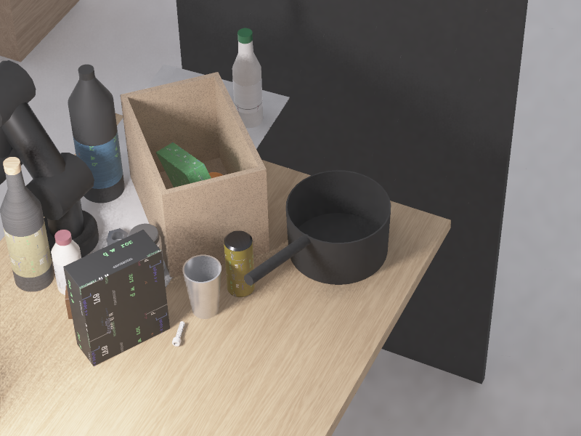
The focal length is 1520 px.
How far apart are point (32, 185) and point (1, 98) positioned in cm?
18.5

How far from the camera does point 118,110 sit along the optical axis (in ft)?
15.11

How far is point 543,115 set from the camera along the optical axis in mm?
4556

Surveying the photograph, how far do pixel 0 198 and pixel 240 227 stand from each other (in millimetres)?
1631

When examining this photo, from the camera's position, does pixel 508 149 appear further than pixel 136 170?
Yes

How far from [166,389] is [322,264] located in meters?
0.39

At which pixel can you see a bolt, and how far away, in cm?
(179,335), 280.4 cm

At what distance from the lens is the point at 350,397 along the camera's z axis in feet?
8.93

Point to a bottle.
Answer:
(248,81)

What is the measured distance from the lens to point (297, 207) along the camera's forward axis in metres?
2.97

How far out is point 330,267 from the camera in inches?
112.91

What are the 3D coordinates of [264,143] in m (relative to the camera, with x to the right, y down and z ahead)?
(-0.061, -0.176, 3.608)

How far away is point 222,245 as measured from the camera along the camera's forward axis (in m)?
2.91

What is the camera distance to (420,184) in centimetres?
346.3

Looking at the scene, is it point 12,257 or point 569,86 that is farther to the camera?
point 569,86

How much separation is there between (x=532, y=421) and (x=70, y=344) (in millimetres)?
1402

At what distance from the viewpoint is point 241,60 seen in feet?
10.21

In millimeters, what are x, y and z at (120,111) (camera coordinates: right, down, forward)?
(-515, -322, 4604)
